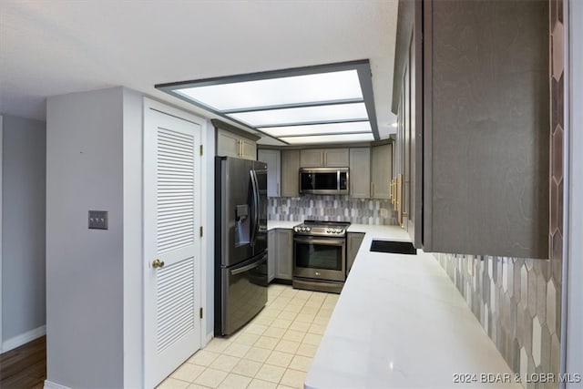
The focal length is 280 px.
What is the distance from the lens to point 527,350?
81 centimetres

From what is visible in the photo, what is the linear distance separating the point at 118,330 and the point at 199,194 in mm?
1182

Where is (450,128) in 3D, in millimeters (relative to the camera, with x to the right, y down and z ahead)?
(409, -169, 710)

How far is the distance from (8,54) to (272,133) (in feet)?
7.25

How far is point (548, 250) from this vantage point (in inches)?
26.6

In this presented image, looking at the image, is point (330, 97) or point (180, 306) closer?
point (330, 97)

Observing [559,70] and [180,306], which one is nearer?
[559,70]

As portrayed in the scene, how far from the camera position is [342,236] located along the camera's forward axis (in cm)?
386

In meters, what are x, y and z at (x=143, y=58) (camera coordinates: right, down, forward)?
(-0.77, -0.71, 1.44)

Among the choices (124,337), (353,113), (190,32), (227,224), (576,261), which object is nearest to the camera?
(576,261)

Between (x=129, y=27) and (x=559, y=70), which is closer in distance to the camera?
(x=559, y=70)

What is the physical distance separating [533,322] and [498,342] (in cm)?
34

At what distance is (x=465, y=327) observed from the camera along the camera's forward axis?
1229mm

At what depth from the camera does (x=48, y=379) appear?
206 centimetres

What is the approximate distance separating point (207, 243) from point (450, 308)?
6.73 ft

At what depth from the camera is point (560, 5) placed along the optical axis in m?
0.64

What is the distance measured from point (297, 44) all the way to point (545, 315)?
1.32 m

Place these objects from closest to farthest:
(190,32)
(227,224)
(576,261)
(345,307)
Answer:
(576,261) → (190,32) → (345,307) → (227,224)

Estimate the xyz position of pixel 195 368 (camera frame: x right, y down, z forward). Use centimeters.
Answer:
(-80, 144, 229)

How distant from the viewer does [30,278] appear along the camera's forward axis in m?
2.76

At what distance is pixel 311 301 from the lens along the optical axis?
3680 mm

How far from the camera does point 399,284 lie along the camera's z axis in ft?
5.86

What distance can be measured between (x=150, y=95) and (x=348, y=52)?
145 centimetres
